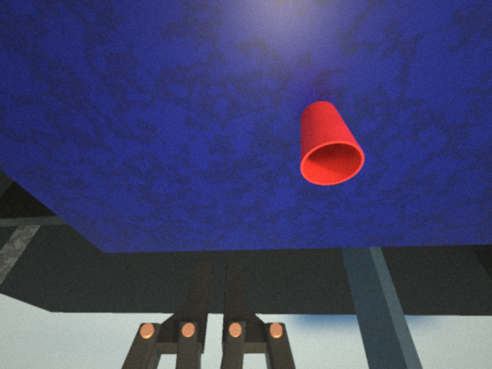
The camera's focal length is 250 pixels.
Is the cup at (330, 157) or the spot at pixel (241, 206) nearer my end effector?
a: the spot at pixel (241, 206) b: the cup at (330, 157)
Answer: b
How far does the spot at pixel (480, 38) sit to either side of the jaws?
a: 29.5cm to the right b: 29.5cm to the left
Answer: a
Horizontal alignment with the spot at pixel (310, 41) requires moving which way, left or right?
a: right b: left
Answer: a
